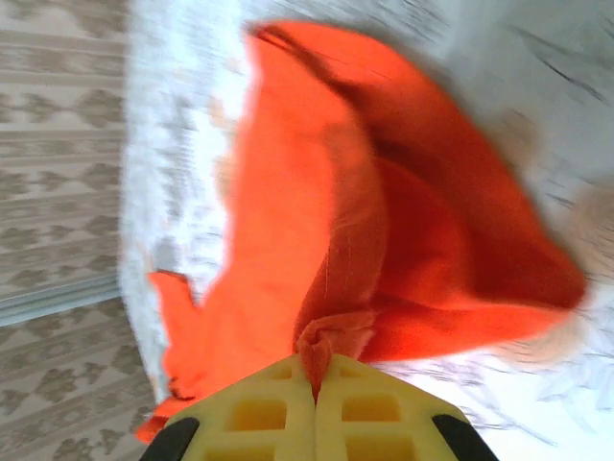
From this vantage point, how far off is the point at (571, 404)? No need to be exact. Approx. 12 cm
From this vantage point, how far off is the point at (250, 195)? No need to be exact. Approx. 22 cm
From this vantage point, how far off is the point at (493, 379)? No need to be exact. Approx. 14 cm
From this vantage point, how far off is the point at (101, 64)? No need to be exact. Approx. 48 cm
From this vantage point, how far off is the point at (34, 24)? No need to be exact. Approx. 41 cm
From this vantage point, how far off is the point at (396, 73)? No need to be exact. Approx. 14 cm
